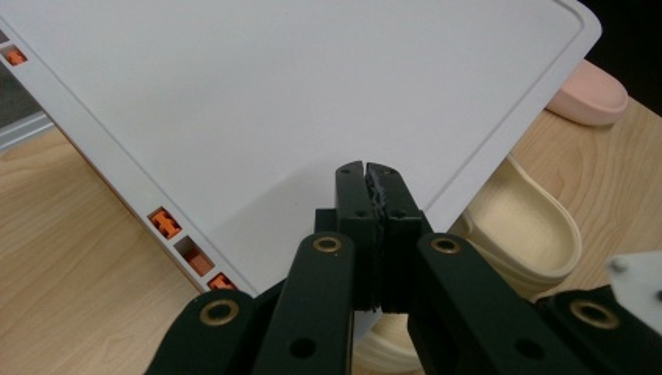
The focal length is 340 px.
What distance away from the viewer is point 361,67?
6.68 inches

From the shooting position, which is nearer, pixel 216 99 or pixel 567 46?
pixel 216 99

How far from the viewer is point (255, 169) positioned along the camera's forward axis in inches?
5.09

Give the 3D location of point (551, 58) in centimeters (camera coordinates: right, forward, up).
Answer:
(12.7, 19.3, 7.4)

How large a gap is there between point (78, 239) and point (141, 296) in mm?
68

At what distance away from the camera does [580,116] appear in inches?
15.51

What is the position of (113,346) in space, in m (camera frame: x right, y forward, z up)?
(-0.146, 0.226, -0.106)

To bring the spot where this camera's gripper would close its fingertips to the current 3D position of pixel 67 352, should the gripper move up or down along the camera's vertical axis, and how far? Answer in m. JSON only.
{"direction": "down", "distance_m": 0.106}

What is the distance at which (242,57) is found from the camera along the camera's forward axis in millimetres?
163

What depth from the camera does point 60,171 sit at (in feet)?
0.913

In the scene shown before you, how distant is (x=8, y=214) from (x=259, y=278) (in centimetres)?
27.0

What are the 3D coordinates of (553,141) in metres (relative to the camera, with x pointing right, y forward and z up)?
(0.254, 0.384, 0.053)

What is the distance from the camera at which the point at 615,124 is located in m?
0.415

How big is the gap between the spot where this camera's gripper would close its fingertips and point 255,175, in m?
0.042

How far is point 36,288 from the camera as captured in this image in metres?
0.235

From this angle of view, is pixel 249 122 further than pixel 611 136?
No

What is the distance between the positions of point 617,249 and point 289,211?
0.362m

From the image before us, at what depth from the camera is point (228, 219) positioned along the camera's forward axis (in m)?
0.114

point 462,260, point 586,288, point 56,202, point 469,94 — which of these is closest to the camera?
point 462,260

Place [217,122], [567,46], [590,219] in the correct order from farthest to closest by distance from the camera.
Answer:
[590,219] > [567,46] > [217,122]

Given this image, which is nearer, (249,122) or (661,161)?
(249,122)

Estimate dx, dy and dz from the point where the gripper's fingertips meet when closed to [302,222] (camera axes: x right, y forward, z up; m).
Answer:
(-0.020, 0.007, -0.010)

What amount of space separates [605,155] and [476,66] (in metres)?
0.315

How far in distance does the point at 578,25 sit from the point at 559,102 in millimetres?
213

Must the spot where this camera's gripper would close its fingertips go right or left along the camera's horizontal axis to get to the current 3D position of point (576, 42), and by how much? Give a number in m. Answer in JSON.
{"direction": "right", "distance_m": 0.139}

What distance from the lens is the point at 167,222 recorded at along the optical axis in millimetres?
104

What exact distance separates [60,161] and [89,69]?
0.192 meters
